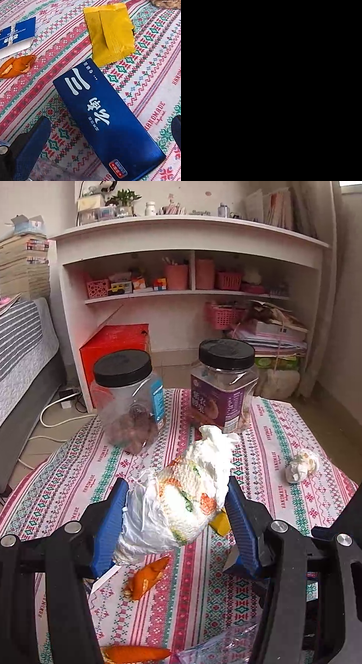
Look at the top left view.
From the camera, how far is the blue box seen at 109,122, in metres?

Looks like 0.114 m.

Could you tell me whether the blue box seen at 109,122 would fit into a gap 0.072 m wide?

Yes

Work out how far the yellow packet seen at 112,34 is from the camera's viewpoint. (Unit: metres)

0.201 m or so.

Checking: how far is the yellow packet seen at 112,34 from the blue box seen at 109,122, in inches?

Around 4.9 in.

